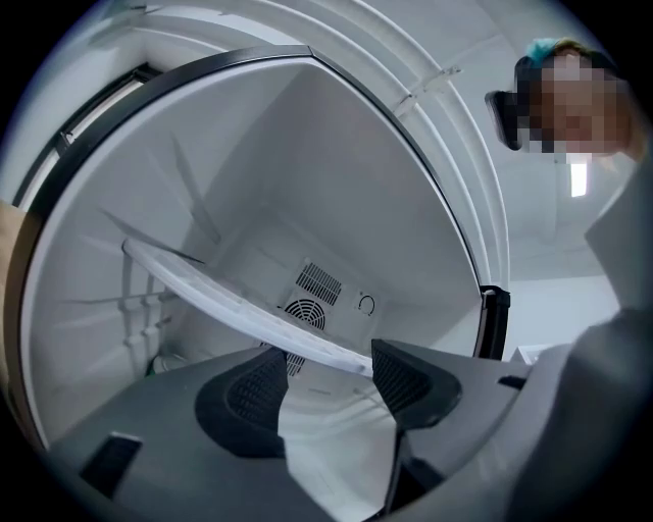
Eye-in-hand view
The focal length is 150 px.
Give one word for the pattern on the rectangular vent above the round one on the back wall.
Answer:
Slatted
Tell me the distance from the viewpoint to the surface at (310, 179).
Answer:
~5.9 in
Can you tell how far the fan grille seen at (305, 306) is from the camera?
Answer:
~9.6 in
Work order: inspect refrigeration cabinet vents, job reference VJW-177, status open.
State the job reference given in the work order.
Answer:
The job reference is VJW-177.
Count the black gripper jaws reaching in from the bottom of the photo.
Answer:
Two
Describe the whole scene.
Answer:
A wide-angle view looks into an open, white, mostly empty compartment that resembles a fridge, with a white shelf and vents on its back wall. A grey gripper with black jaws is in the foreground. A person with an obscured face is at the upper right, under a white ceiling.
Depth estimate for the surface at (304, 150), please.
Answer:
~4.7 in
